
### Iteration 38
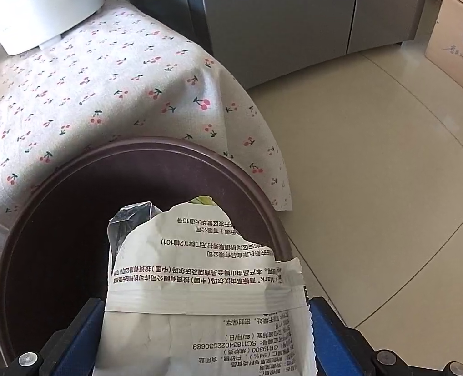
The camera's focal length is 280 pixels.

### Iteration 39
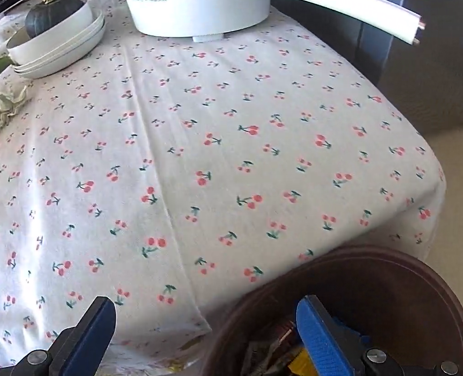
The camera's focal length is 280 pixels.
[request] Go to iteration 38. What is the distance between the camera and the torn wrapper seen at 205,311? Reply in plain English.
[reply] Along the camera's viewing axis, the torn wrapper seen at 205,311 is 9.3 centimetres out.
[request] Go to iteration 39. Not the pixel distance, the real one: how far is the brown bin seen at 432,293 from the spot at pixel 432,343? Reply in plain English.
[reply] distance from the brown bin seen at 432,293 to the spot at pixel 432,343 is roughly 6.5 centimetres
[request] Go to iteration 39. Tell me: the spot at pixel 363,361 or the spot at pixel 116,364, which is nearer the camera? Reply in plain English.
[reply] Measured from the camera, the closer of the spot at pixel 363,361 and the spot at pixel 116,364 is the spot at pixel 363,361.
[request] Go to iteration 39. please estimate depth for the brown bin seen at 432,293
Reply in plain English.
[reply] From where the picture was taken, the brown bin seen at 432,293 is about 19.6 centimetres away.
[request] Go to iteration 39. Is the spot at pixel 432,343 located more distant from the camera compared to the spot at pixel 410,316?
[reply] no
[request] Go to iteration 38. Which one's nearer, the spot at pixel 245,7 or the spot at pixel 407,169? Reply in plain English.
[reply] In the depth comparison of the spot at pixel 245,7 and the spot at pixel 407,169, the closer one is the spot at pixel 245,7.
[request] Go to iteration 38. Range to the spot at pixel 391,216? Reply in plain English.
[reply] The distance from the camera to the spot at pixel 391,216 comes out to 49.2 centimetres.
